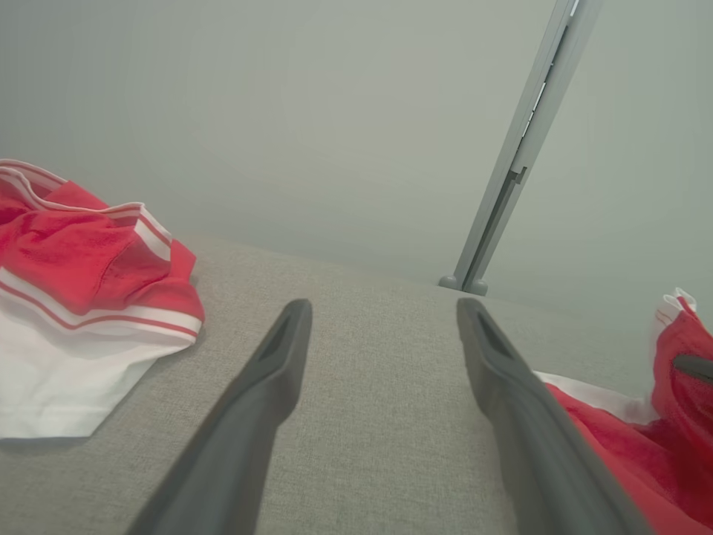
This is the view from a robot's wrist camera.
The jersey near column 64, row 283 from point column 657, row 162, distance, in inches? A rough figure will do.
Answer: 35 inches
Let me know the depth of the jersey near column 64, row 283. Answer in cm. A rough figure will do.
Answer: 23 centimeters
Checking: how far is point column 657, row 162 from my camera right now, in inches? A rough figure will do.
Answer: 26 inches
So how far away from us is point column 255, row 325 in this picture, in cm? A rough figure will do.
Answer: 33 centimeters
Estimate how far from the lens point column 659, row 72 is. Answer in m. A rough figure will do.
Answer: 0.59 meters
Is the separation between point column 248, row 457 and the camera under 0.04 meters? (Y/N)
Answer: N
